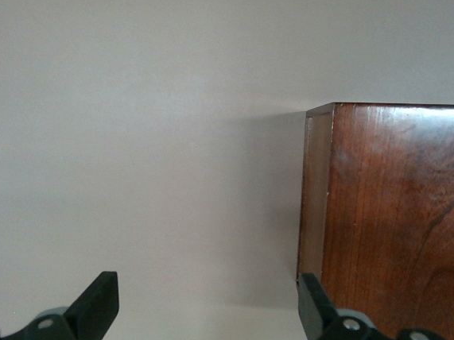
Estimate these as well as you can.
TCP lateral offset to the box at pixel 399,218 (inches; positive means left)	-8.9
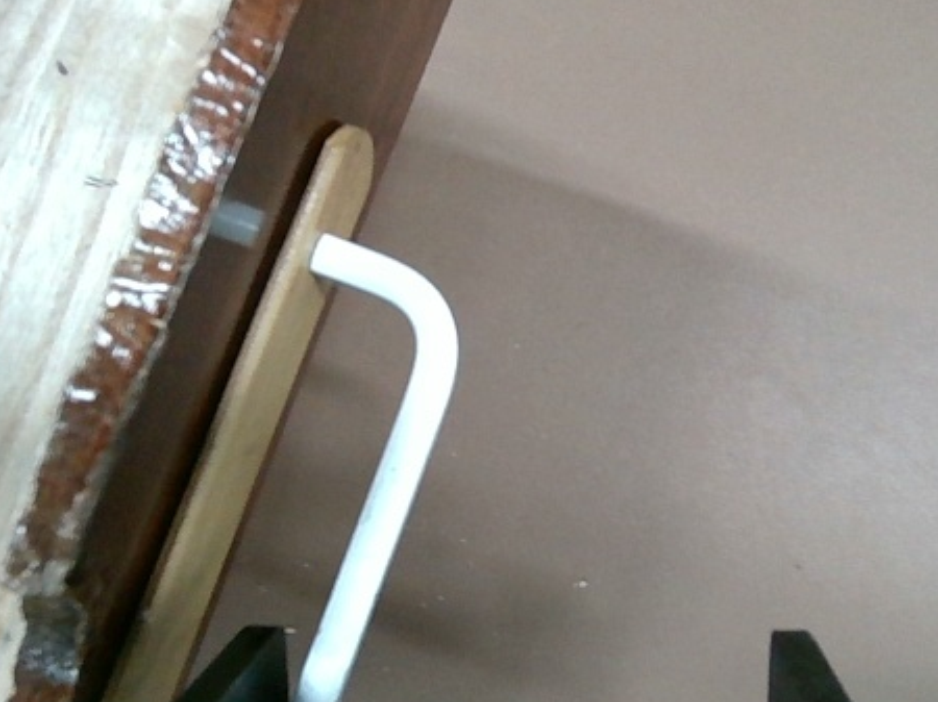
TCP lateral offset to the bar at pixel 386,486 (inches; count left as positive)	0.9
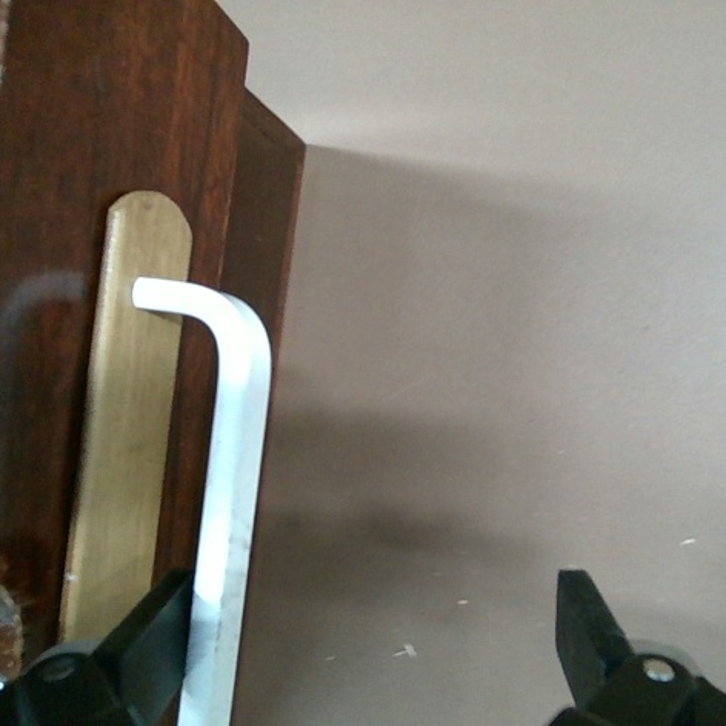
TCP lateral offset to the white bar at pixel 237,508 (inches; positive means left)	1.2
